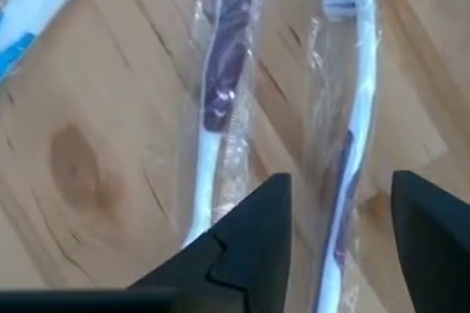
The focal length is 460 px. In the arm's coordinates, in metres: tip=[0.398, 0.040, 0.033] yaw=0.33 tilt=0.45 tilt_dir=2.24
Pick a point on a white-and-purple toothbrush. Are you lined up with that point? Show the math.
White-and-purple toothbrush: at (362, 106)
Going straight down, the gripper lands at: (356, 177)
Offset right in the image ≈ 0.002 m
Offset up in the image ≈ 0.021 m
Image right, in the arm's axes = (cos(yaw), sin(yaw)) = (cos(0.33), sin(0.33)) = (0.946, 0.324)
Image up, in the arm's axes = (-sin(yaw), cos(yaw)) = (-0.324, 0.946)
Move = offset right × image right + offset up × image up = 0.002 × (0.946, 0.324) + 0.021 × (-0.324, 0.946) = (-0.005, 0.021) m
Target = tip + move = (0.398, 0.040) + (-0.005, 0.021) = (0.393, 0.061) m
Distance to move = √((-0.005)² + 0.021²) = 0.022 m
Lined up (within 0.02 m)? 0.022 ≥ 0.02, so no
